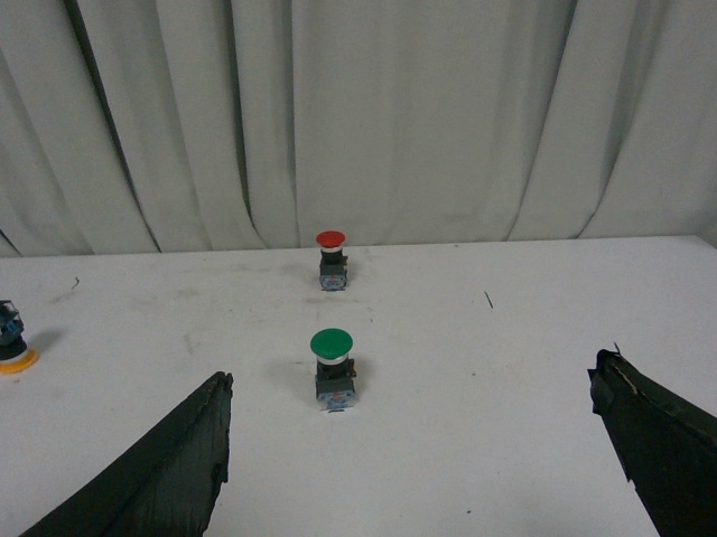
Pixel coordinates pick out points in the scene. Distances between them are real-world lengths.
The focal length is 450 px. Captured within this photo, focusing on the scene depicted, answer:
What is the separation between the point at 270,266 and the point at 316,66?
0.28 metres

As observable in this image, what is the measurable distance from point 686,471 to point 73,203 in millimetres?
759

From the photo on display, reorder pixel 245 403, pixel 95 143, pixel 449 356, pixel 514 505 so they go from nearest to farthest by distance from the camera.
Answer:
pixel 514 505, pixel 245 403, pixel 449 356, pixel 95 143

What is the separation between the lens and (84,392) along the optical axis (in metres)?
0.46

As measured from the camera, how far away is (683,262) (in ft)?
2.13

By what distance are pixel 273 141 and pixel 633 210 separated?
0.55 metres

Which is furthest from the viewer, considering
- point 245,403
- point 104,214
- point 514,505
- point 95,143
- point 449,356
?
point 104,214

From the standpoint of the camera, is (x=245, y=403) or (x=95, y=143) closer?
(x=245, y=403)

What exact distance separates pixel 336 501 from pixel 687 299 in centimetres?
51.8

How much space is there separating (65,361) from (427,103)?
53.5cm

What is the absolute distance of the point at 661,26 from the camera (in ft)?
1.72

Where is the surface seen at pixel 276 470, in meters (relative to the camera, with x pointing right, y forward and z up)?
(-0.071, 0.377, -0.167)

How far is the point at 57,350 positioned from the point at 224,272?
0.749 ft

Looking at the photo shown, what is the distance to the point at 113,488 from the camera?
0.07m

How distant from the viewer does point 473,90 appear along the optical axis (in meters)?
0.56

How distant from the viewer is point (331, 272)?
1.937 feet

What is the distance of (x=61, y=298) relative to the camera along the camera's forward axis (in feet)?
2.01

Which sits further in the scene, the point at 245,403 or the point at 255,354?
the point at 255,354

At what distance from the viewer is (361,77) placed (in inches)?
21.85

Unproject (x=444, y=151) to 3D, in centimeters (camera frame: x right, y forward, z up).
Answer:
(11.7, 61.5, 16.9)

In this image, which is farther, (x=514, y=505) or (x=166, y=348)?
(x=166, y=348)

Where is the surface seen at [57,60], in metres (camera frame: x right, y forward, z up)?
(-0.367, 0.538, 0.260)

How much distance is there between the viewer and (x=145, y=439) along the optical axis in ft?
0.25
